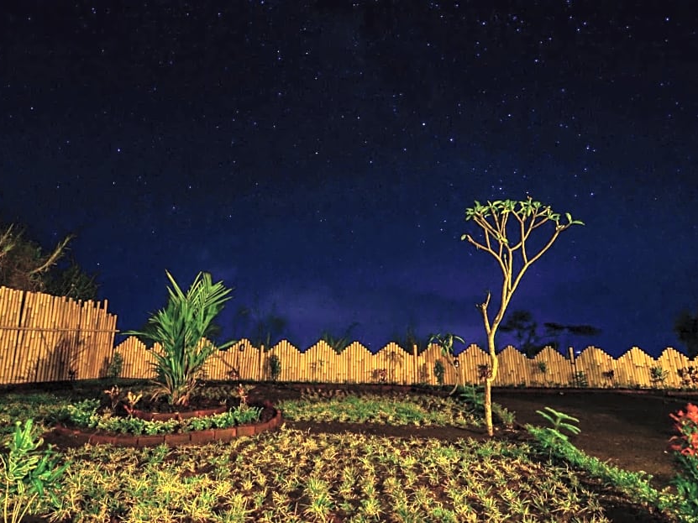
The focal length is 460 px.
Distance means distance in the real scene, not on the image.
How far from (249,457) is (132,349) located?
1121cm

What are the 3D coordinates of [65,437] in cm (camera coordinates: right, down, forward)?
(-329, 204, 523)

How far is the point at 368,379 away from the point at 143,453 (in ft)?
34.7

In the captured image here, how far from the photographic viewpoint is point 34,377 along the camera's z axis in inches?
402

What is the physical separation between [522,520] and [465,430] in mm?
3394

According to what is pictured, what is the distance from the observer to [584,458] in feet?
16.2

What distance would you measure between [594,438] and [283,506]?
5.29 m

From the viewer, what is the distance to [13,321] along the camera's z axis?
9.76 metres

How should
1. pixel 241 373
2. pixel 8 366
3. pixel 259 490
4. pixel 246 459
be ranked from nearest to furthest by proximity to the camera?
pixel 259 490 < pixel 246 459 < pixel 8 366 < pixel 241 373

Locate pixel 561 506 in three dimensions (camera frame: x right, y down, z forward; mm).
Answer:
(1647, 1906, 3662)

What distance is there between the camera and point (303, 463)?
448 cm

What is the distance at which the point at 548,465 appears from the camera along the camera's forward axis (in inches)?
187

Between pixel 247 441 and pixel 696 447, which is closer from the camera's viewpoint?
pixel 696 447

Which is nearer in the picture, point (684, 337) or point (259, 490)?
point (259, 490)

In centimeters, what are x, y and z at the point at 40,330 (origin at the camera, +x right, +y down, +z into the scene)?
(-713, 159, 1042)

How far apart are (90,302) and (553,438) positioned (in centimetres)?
1147

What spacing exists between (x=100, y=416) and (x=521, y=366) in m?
13.1

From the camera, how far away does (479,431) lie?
6585 mm

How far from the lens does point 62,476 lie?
3.78 m

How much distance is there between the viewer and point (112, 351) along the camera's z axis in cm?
1310

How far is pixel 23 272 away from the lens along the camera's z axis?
14477mm

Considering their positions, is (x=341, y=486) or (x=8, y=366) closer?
(x=341, y=486)

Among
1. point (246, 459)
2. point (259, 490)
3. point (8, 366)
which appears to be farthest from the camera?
point (8, 366)
